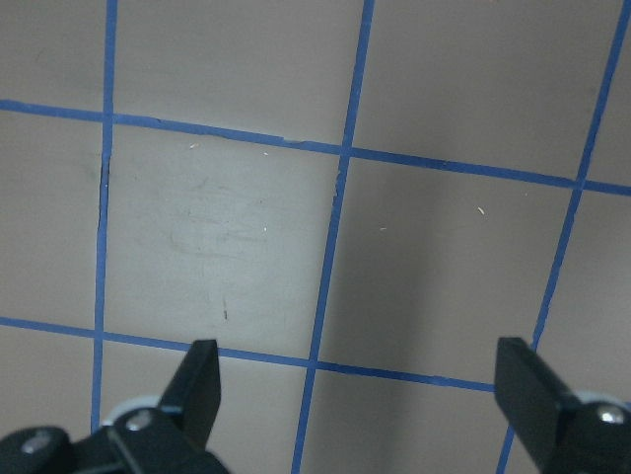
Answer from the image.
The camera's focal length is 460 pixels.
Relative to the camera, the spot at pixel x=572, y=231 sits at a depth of 48.0 cm.
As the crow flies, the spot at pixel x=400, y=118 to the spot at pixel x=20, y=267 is 43.2 cm.
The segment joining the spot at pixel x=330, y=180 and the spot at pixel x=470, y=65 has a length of 17.4 cm.
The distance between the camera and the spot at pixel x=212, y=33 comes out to 44.0 cm.
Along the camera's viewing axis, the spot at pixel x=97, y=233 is 48.7 cm out.
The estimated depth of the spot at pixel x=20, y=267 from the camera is 49.6 cm.
